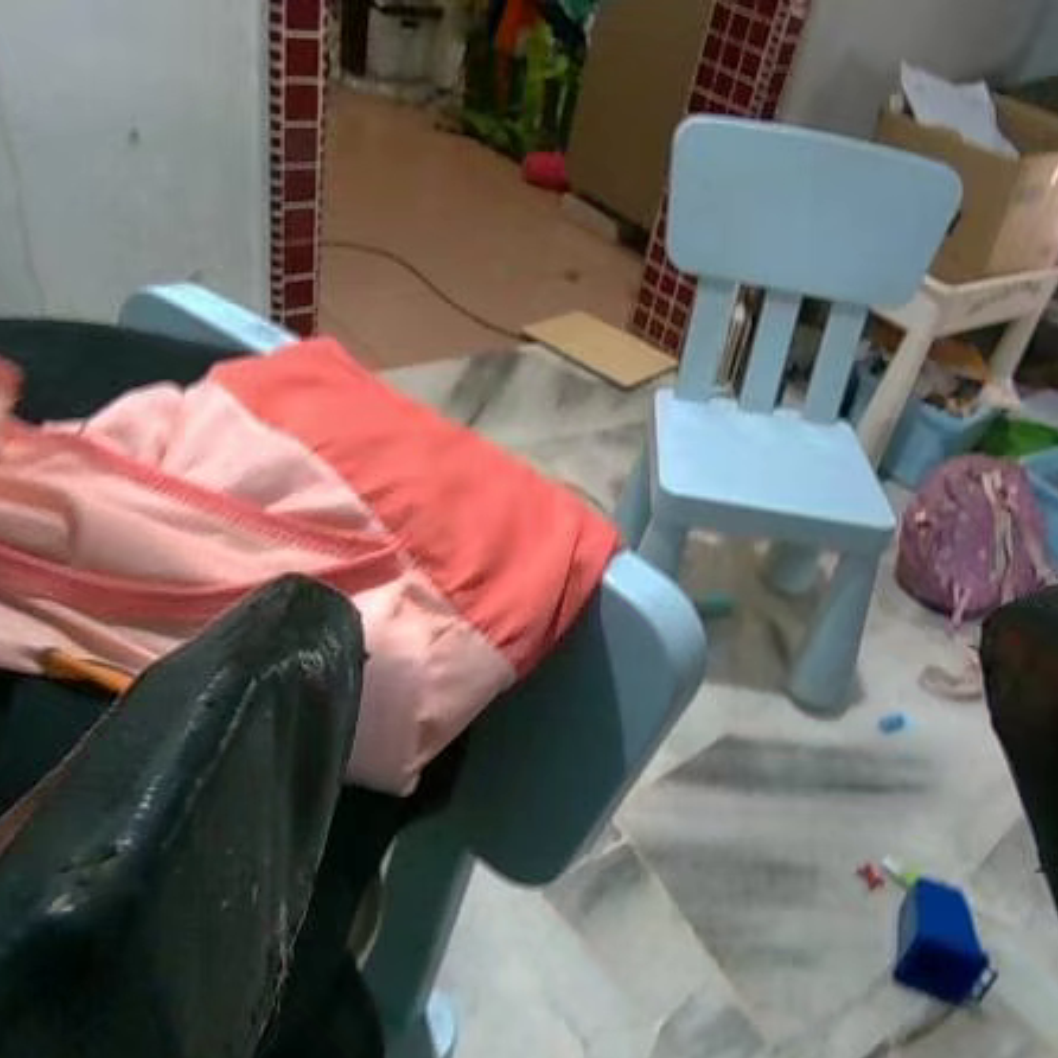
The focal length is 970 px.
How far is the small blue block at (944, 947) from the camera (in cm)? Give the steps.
Real size: about 11.0 cm
Endpoints: (929, 993), (962, 894)
Size in pixels = sqrt((962 - 929)^2 + (993 - 894)^2) = 104 px
Distance from the camera = focal length * real size / size in pixels = 970 * 11.0 / 104 = 102.6 cm
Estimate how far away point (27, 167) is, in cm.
111.9
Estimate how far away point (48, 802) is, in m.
0.062
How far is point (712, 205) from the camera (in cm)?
124.6
